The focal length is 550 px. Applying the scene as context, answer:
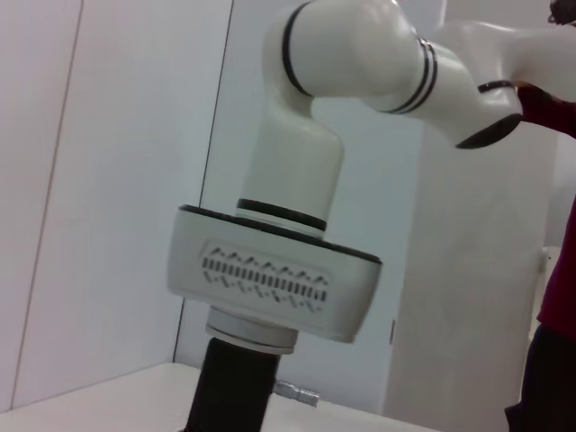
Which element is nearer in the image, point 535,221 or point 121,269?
point 121,269

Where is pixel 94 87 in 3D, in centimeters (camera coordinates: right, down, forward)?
(-24.4, -17.0, 71.8)

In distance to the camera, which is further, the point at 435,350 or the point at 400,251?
the point at 435,350

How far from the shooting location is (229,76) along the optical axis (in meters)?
1.056

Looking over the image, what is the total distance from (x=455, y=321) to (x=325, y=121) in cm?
100.7

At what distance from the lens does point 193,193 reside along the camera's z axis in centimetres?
101.2

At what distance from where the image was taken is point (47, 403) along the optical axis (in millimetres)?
720

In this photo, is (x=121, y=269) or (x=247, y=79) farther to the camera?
(x=247, y=79)

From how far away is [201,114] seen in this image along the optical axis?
3.292 feet

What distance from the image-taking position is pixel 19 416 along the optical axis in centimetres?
66.3

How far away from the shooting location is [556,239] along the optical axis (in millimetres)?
1889

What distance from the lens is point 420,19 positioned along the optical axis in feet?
3.242

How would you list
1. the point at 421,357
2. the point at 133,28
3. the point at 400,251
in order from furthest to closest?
the point at 421,357 > the point at 400,251 > the point at 133,28

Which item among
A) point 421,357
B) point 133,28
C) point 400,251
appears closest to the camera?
point 133,28

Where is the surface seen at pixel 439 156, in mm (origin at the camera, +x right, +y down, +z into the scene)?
(513, -204, 1791)

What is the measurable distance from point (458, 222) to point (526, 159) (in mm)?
292

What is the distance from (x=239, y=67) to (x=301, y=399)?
61.5cm

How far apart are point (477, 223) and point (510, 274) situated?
191mm

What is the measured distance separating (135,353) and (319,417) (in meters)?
0.315

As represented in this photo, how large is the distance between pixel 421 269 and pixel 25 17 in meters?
1.416

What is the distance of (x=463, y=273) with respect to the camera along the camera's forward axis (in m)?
1.750

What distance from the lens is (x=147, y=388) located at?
0.854 metres

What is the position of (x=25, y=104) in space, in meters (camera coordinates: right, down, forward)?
(-0.283, -0.126, 0.612)
